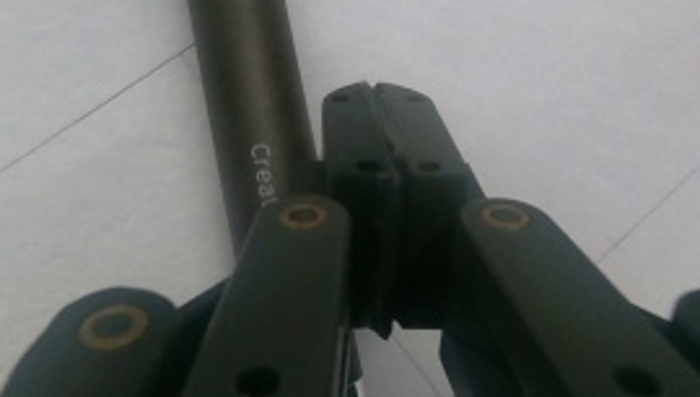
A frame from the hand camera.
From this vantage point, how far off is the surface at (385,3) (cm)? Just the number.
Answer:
12.5
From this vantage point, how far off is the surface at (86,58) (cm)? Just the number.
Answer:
11.0
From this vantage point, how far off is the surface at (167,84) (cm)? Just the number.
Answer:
11.3
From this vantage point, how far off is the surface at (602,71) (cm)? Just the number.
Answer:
13.6
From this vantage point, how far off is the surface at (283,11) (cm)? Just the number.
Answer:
10.0
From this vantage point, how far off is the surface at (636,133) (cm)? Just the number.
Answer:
13.7
